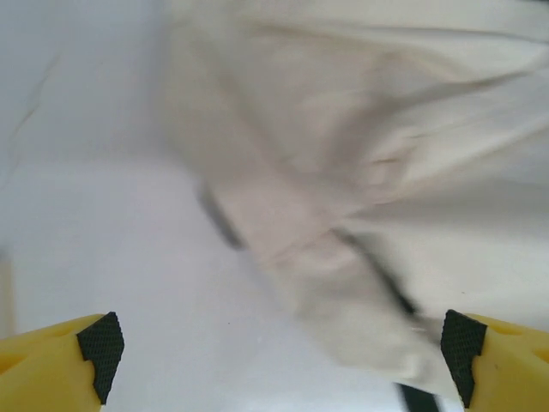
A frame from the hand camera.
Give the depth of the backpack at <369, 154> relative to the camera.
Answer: 0.226 m
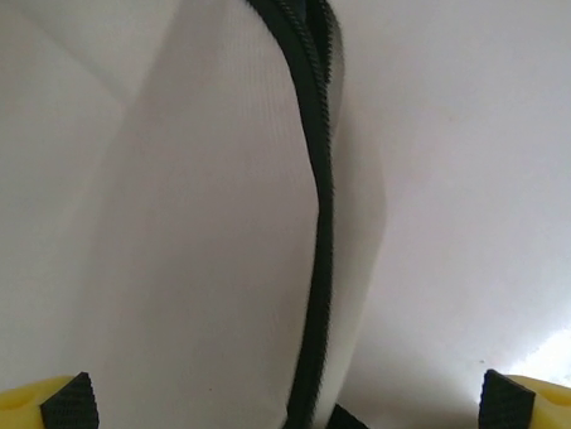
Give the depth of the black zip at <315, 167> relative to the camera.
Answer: 0.153 m
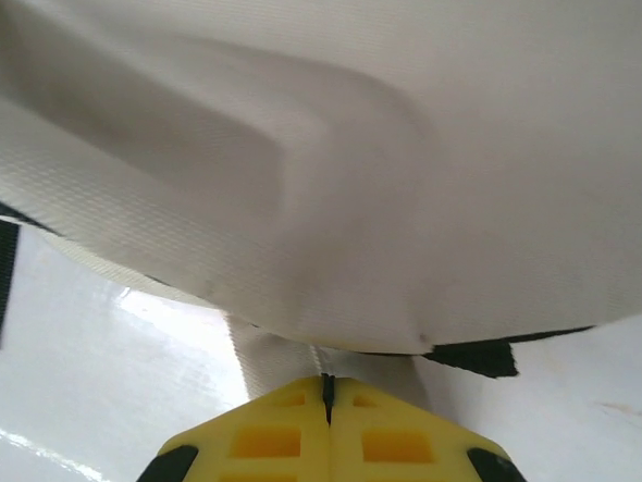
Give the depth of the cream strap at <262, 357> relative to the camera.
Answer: 0.139 m
